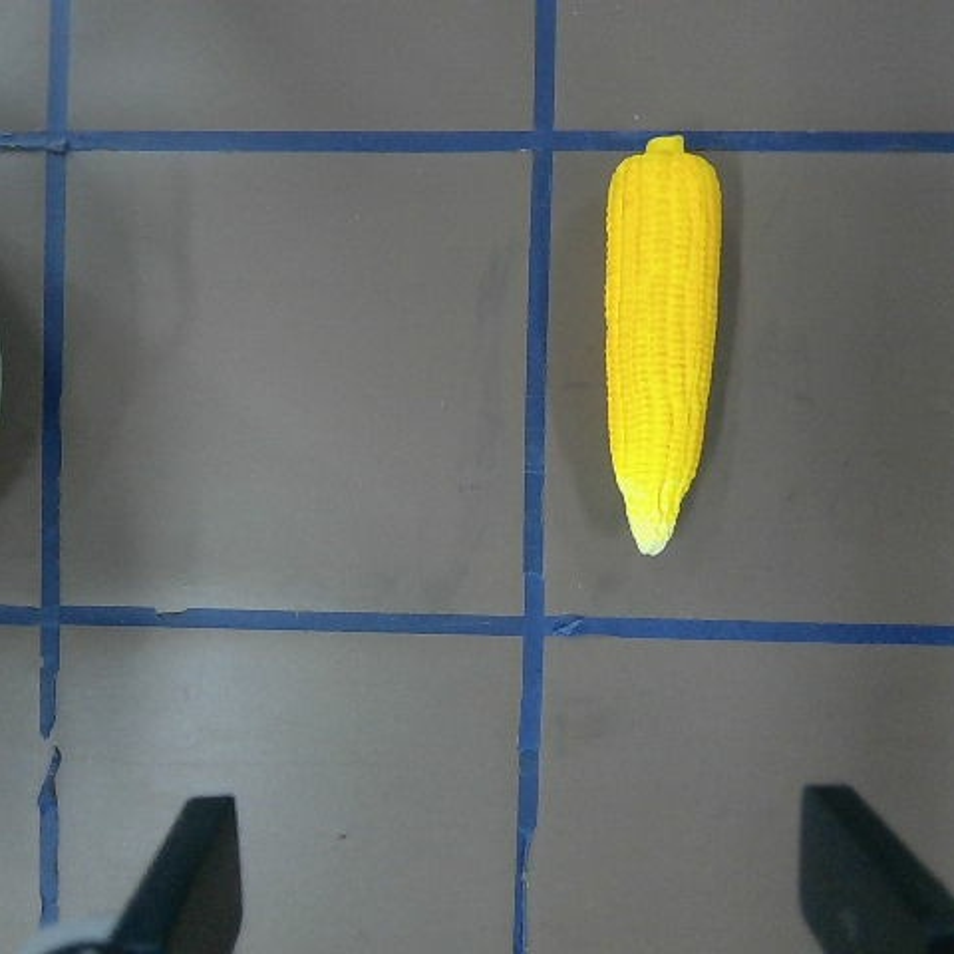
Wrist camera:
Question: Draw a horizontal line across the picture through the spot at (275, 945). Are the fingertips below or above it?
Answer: above

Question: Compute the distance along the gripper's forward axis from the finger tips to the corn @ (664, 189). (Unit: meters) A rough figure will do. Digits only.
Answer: 0.26

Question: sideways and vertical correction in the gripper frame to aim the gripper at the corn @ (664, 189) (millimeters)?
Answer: right 81 / up 159

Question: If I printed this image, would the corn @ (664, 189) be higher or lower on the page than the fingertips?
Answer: higher

